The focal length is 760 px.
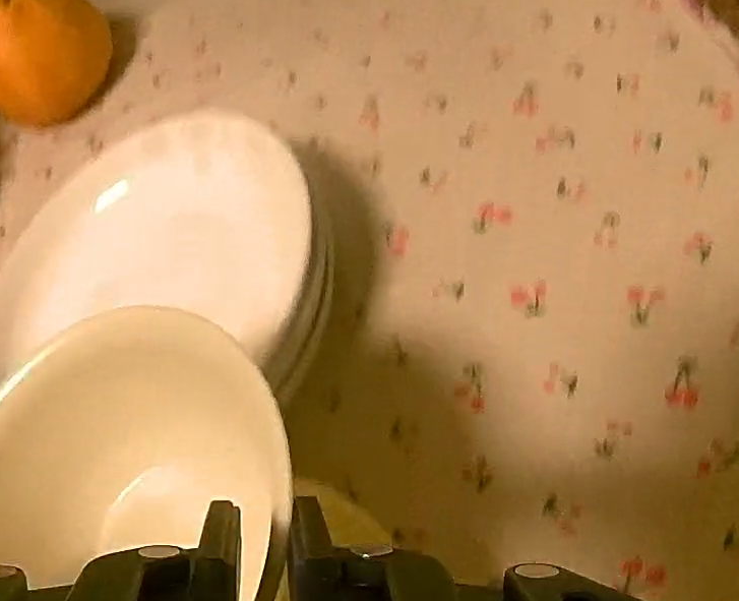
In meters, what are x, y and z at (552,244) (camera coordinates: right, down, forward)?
(0.071, -0.022, 0.289)

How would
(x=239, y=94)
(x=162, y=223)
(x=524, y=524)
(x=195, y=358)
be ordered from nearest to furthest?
1. (x=195, y=358)
2. (x=524, y=524)
3. (x=162, y=223)
4. (x=239, y=94)

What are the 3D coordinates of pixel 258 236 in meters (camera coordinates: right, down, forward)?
(-0.046, -0.027, 0.318)

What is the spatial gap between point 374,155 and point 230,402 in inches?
8.18

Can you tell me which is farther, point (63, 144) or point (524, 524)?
point (63, 144)

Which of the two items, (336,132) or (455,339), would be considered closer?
(455,339)

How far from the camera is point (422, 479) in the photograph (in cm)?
25.9

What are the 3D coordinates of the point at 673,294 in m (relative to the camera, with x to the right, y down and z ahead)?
(0.110, -0.003, 0.260)

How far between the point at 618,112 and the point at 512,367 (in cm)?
12.5

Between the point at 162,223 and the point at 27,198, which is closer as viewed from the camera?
the point at 162,223

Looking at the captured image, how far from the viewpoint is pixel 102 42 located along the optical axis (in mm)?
444

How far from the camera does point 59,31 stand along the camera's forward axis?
1.369 ft

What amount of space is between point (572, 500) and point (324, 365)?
112mm

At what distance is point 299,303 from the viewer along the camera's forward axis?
0.840 ft

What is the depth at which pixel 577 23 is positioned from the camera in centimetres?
34.3

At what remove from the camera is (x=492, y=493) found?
0.248 meters

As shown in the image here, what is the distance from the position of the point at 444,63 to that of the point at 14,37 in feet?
0.840

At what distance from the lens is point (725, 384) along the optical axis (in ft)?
0.776

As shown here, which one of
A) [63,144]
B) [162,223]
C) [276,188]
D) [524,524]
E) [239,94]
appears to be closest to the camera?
[524,524]

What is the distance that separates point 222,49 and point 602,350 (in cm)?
29.9

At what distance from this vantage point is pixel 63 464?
0.183 metres

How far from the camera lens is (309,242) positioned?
0.265m

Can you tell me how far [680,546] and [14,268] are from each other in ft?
1.018
